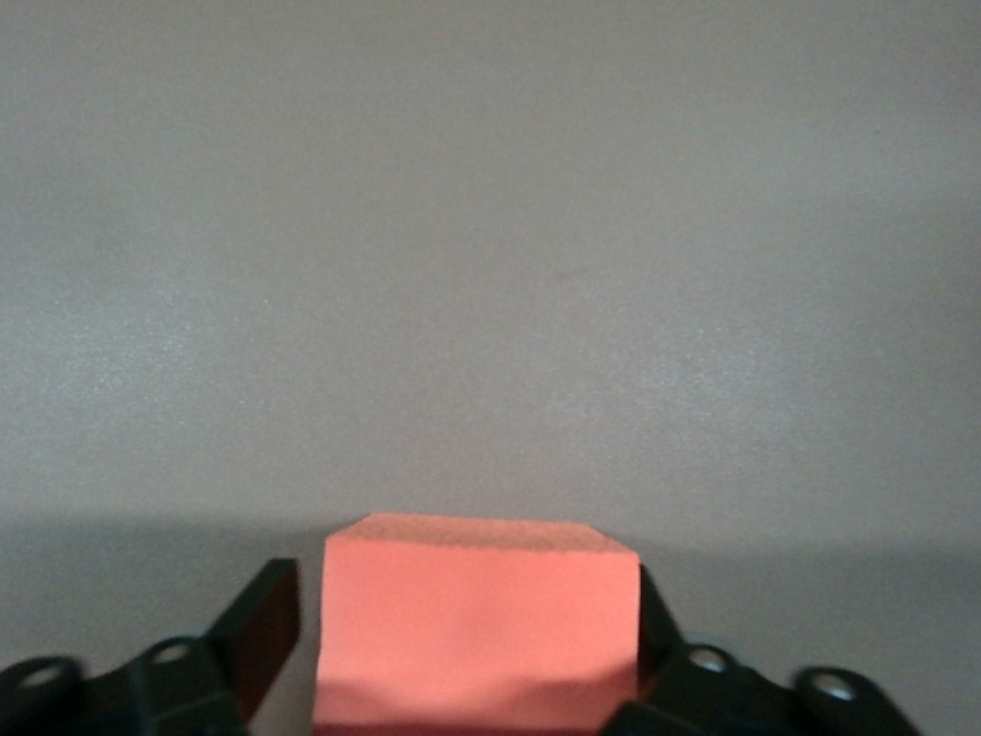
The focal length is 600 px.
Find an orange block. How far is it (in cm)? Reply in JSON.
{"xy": [471, 627], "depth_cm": 11.6}
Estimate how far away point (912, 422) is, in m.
0.174
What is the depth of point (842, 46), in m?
0.192
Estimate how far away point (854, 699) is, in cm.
9.5
